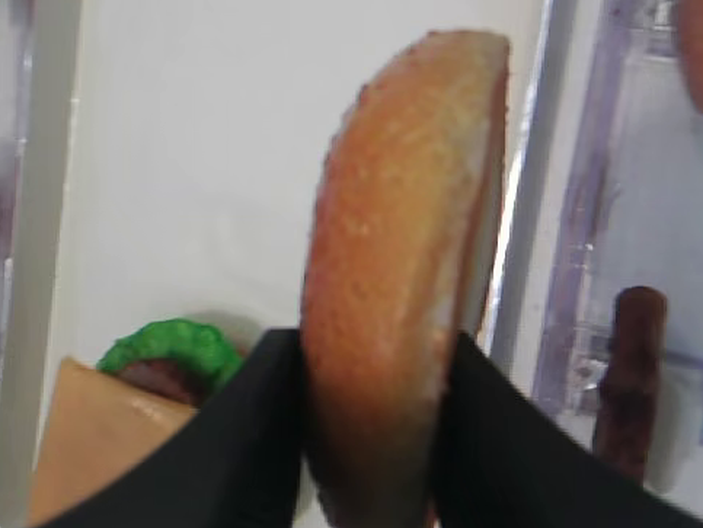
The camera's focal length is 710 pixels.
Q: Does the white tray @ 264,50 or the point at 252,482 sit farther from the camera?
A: the white tray @ 264,50
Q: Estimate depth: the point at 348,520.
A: around 0.108 meters
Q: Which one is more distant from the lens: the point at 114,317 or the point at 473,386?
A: the point at 114,317
